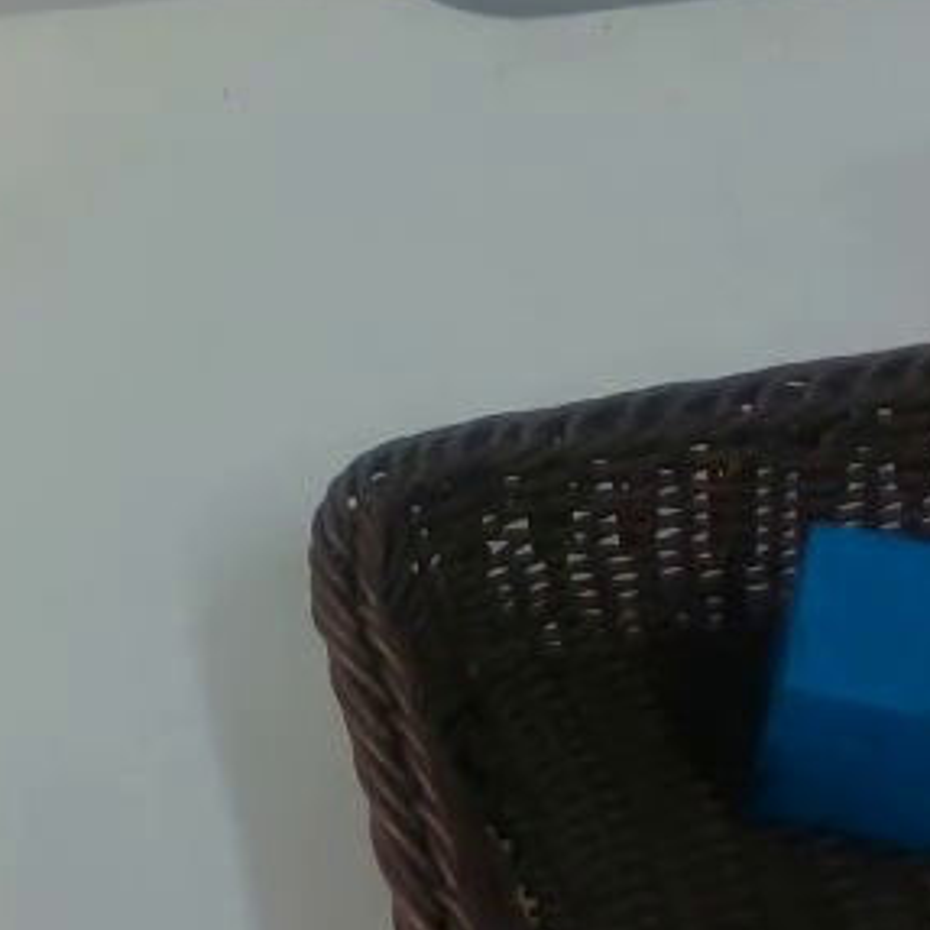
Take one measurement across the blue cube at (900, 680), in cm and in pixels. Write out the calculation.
Real span ~ 6.9 cm
Opposite edges: (871, 839), (926, 543)
Span in the image = sqrt((926 - 871)**2 + (839 - 543)**2) = 301 px
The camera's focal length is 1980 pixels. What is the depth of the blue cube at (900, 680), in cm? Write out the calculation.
Depth = focal length * real span / span in the image = 1980 * 6.9 / 301 = 45.4 cm
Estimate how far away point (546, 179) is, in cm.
59.9
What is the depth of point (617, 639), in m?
0.492
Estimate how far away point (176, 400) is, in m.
0.550
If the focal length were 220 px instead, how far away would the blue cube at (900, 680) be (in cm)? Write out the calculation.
Depth = focal length * real span / span in the image = 220 * 6.9 / 301 = 5.0 cm
